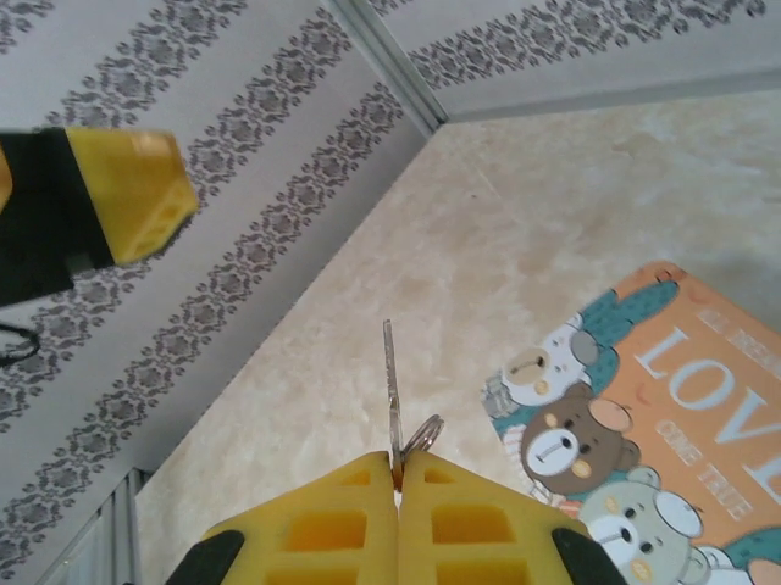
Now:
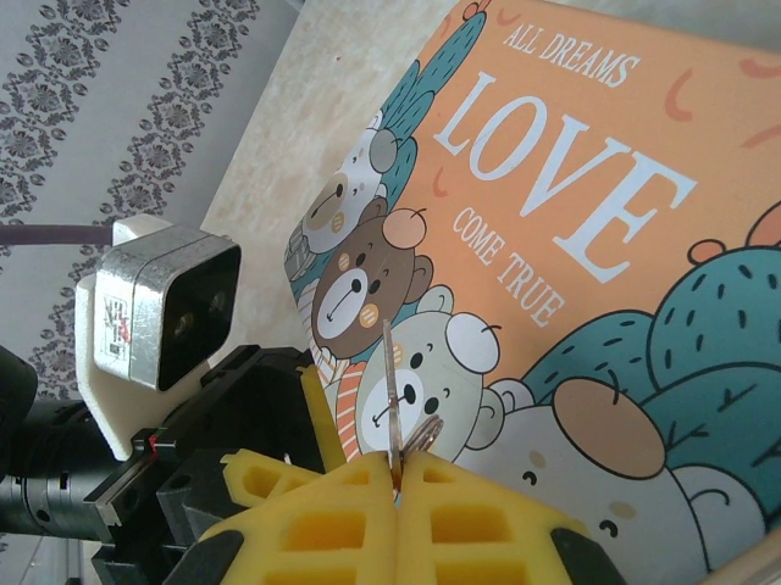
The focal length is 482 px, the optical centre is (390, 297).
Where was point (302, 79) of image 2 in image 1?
[431, 199]
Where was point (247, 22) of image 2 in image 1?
[381, 134]
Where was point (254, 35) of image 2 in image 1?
[384, 145]
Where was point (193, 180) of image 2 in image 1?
[303, 249]
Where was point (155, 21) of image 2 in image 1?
[314, 120]
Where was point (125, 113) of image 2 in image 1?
[268, 185]
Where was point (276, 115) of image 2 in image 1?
[400, 220]
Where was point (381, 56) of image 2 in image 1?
[519, 211]
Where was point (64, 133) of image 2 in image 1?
[218, 190]
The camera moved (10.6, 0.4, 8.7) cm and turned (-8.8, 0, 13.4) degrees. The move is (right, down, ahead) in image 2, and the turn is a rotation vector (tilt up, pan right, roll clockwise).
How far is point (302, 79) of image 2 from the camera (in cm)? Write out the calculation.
Same point in image 1: (431, 199)
Lens distortion: small
Without the rotation = (431, 199) rotated by (8.8, 0, -13.4) degrees = (399, 112)
Shift in x = 399 - 302 = 97 px
Pixels from centre = 399 - 390 = 9 px
Depth = (focal length * move right - pixels from centre * move ahead) / shift = (482 * 10.6 - 9 * 8.7) / 97 = (5109.2 - 78.3) / 97 = 5030.9 / 97 = 51.9 cm
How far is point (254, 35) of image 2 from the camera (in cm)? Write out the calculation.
Same point in image 1: (384, 145)
Lens distortion: small
Without the rotation = (384, 145) rotated by (8.8, 0, -13.4) degrees = (337, 66)
Shift in x = 337 - 254 = 83 px
Pixels from centre = 337 - 390 = -53 px
Depth = (focal length * move right - pixels from centre * move ahead) / shift = (482 * 10.6 - (-53) * 8.7) / 83 = (5109.2 - (-461.1)) / 83 = 5570.3 / 83 = 67.1 cm
